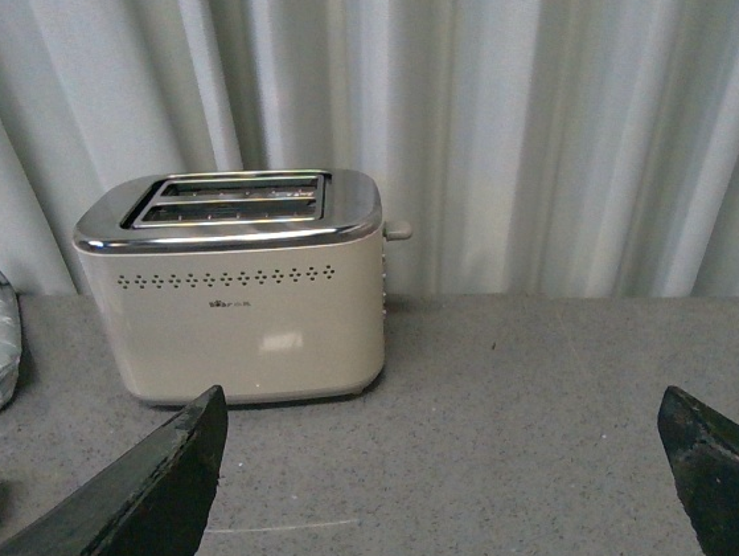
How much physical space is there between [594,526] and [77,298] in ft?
2.065

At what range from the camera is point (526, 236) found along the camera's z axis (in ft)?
2.108

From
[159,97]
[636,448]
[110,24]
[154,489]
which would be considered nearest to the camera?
[154,489]

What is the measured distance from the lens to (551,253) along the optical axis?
0.670m

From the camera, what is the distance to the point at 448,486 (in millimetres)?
413

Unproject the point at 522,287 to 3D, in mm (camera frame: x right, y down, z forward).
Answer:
(202, 13, 687)

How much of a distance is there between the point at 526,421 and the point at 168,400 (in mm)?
326

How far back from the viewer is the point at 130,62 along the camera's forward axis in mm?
537

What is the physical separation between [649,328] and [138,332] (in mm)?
535

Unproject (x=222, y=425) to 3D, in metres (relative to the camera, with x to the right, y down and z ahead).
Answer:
(-0.027, 0.028, 0.099)

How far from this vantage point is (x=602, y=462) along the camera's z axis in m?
0.427

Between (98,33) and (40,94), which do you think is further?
(40,94)

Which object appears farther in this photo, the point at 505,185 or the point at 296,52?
the point at 505,185

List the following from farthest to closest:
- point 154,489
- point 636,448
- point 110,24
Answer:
point 110,24 → point 636,448 → point 154,489

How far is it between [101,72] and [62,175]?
0.548 feet

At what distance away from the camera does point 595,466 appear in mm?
424

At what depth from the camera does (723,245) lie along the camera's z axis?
0.647 meters

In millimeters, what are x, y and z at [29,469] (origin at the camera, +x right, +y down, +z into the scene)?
(-282, 159, 444)

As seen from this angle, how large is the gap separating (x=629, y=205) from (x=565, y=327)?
0.159 m

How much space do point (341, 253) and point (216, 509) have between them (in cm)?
21.8

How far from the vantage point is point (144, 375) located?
46.6cm

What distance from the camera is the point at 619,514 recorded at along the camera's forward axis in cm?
38.5
